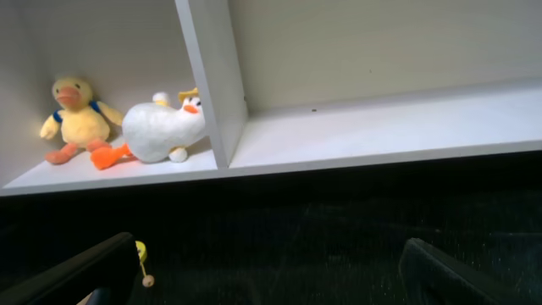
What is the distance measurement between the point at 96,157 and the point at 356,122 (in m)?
0.35

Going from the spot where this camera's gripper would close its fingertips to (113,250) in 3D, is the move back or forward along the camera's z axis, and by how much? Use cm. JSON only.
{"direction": "back", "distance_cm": 1.8}

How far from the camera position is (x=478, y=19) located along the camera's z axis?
38.8cm

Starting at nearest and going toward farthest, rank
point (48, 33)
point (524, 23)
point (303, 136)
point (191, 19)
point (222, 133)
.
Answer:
point (191, 19)
point (222, 133)
point (303, 136)
point (524, 23)
point (48, 33)

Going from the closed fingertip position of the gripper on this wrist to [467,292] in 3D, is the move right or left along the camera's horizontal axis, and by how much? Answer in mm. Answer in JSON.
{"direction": "right", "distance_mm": 47}

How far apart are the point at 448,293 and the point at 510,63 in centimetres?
49.0

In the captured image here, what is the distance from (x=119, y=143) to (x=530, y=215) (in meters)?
0.54

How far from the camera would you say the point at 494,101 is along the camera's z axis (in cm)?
37.2

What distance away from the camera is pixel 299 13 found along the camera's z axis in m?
0.40

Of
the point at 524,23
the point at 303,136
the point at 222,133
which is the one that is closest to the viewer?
the point at 222,133

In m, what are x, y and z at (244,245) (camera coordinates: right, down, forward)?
(-0.030, 0.108, 0.332)

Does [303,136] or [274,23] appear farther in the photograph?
[274,23]

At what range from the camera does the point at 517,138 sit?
0.28 metres

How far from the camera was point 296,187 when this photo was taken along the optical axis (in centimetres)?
41.8

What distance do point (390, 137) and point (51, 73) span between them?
527 millimetres

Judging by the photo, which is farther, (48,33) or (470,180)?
(48,33)

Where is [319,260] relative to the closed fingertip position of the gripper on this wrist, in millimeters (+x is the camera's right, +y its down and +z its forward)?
(53, 82, 197)

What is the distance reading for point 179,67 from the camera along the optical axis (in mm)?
434

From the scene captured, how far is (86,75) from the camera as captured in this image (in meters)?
0.45

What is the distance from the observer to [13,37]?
1.314 ft

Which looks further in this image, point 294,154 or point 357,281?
point 294,154

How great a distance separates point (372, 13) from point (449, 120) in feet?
0.60

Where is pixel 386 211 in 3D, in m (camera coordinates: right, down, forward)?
(0.146, 0.070, 0.346)

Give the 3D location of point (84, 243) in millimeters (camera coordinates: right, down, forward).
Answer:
(-257, 122, 381)

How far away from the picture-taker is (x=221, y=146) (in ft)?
1.01

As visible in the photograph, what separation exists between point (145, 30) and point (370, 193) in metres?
0.41

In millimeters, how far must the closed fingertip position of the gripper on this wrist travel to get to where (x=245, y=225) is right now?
272
